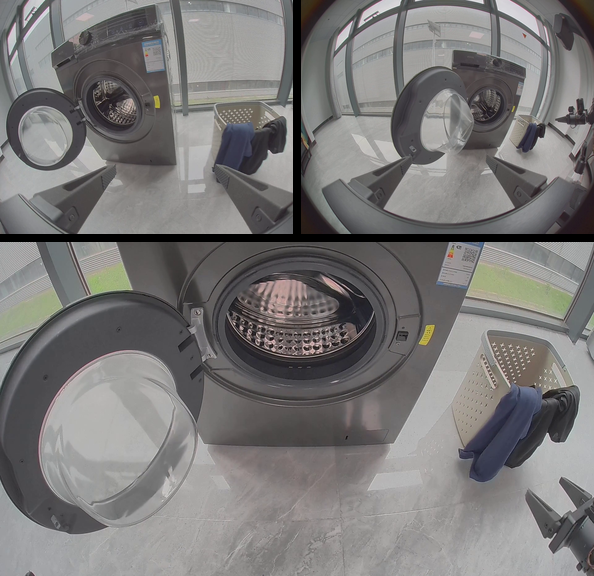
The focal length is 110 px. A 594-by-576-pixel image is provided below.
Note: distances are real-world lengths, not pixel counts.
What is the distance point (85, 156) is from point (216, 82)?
5.204 feet

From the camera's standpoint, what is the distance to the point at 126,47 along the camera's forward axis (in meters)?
0.337

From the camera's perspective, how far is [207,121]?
3.203 ft

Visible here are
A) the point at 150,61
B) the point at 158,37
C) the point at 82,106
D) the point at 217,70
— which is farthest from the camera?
the point at 217,70

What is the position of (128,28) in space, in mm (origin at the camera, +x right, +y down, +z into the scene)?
(-71, -294, 293)

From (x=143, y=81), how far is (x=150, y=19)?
0.720 ft

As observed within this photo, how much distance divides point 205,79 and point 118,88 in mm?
920

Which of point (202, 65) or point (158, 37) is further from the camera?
point (202, 65)

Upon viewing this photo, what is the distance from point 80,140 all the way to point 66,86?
1.004 feet

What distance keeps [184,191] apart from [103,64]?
0.754 meters

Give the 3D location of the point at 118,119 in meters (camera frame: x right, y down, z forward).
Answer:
(-0.184, 0.017, 0.704)

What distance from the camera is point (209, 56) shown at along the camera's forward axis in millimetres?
889

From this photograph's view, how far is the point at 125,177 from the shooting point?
679 mm

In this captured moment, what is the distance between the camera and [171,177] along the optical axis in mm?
607

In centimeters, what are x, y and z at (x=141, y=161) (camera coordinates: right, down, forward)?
(-4.1, 30.1, 70.1)

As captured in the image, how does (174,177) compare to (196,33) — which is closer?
(174,177)

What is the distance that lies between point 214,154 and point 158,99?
547 mm

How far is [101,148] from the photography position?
73.6 centimetres

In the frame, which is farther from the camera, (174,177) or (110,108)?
(110,108)

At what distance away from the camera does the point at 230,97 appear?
1.057 metres

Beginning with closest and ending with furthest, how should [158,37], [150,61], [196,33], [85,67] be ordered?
[158,37], [150,61], [85,67], [196,33]

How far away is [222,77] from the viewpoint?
3.165 feet

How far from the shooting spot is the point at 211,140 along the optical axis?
0.766 meters
